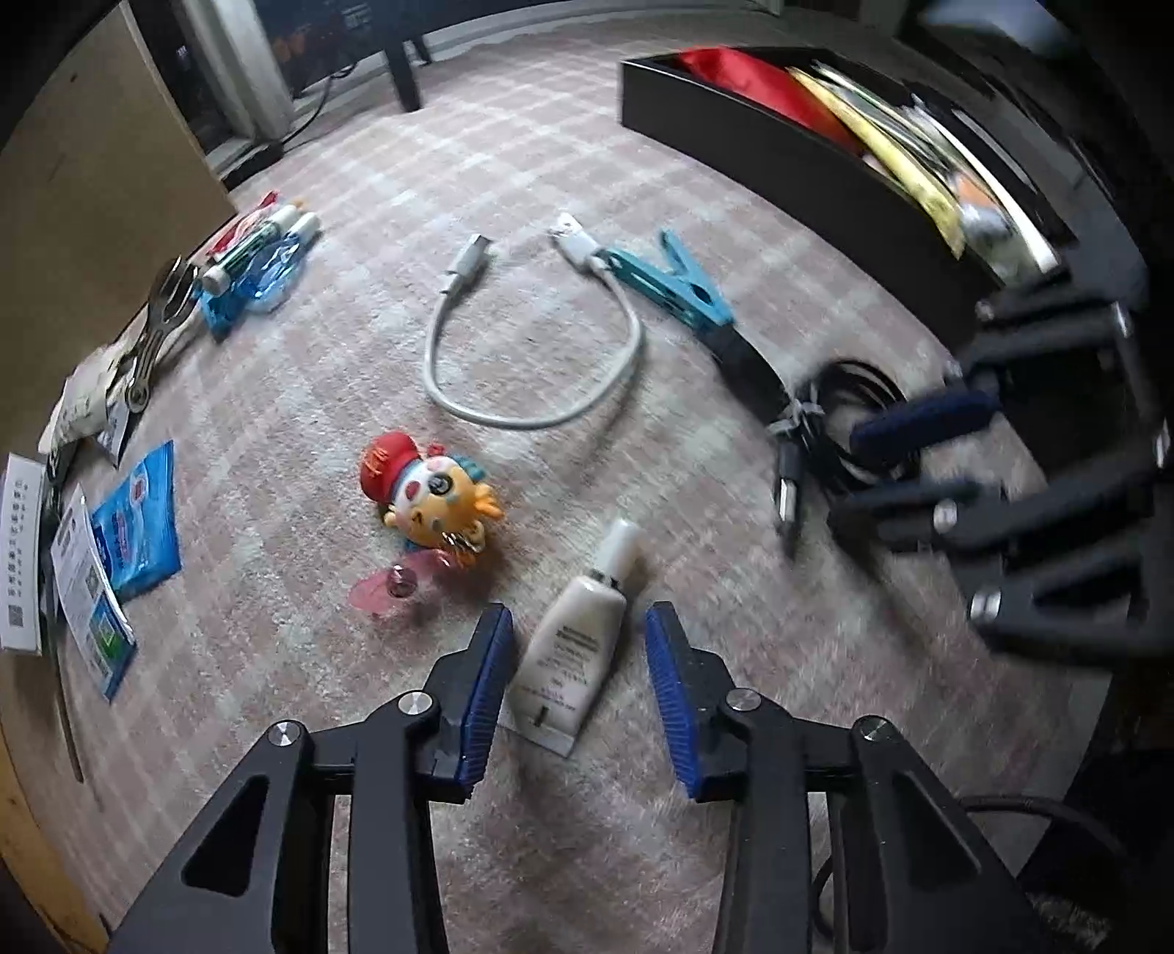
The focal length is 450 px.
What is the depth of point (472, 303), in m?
0.157
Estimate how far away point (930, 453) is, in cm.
14.0
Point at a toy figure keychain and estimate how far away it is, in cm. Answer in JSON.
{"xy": [434, 492], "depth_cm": 11.9}
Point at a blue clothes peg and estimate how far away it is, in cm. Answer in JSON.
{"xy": [676, 287], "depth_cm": 14.9}
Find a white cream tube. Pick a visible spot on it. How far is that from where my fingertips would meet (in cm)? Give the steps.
Where the fingertips would meet: pixel (583, 607), depth ≈ 13.1 cm
White cream tube: pixel (577, 654), depth ≈ 11.7 cm
Ahead = object depth - fingertip depth = 11.7 - 13.1 = -1.4 cm
Right of the fingertips ≈ -0.2 cm
Down from the fingertips ≈ 1.0 cm
Straight-line distance = √(ahead² + right² + down²) = √((-1.4)² + (-0.2)² + 1.0²) = 1.7 cm
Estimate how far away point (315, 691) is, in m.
0.117
